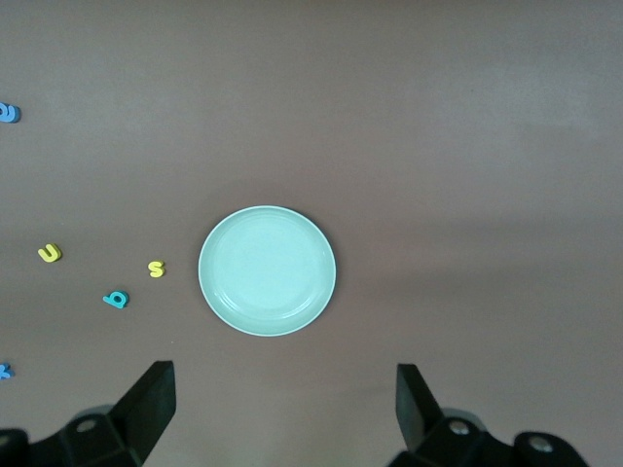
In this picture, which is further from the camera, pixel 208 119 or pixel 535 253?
pixel 535 253

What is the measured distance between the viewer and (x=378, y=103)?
20.42 inches

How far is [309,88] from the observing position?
0.512 metres

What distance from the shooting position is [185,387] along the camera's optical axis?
0.606 meters

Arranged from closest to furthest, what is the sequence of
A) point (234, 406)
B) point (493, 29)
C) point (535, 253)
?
point (493, 29)
point (535, 253)
point (234, 406)

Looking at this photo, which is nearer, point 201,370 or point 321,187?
point 321,187

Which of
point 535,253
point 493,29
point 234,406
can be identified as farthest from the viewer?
point 234,406

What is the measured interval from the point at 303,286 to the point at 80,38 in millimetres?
453

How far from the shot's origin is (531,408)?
24.71 inches

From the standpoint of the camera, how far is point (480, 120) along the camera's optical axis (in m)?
0.527

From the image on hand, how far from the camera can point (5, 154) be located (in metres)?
0.520

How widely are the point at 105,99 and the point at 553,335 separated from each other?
2.488 ft

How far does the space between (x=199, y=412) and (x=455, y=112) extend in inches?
24.01

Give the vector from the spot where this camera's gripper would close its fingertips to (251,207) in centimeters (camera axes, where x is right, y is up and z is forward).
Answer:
(-7.5, 9.7, 35.7)

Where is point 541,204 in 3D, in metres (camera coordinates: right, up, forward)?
(0.338, 0.045, 0.555)

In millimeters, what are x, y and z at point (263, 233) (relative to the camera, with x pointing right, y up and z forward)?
(-74, 2, 551)

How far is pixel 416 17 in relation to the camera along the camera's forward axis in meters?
0.497

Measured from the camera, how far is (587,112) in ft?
1.732

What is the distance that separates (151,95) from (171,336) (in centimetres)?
35.6

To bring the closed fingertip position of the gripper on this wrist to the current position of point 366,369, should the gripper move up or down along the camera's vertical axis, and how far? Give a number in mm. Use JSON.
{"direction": "down", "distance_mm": 157}

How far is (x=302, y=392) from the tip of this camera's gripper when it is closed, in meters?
0.490

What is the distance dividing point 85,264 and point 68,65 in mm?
277

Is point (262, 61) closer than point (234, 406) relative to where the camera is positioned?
Yes

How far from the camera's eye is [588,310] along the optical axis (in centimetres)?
59.2

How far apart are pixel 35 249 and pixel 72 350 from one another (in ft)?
0.550

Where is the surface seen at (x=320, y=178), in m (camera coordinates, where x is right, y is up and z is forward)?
(0.010, 0.081, 0.539)

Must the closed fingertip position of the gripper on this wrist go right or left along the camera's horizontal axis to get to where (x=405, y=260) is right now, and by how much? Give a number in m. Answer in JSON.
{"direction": "right", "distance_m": 0.149}
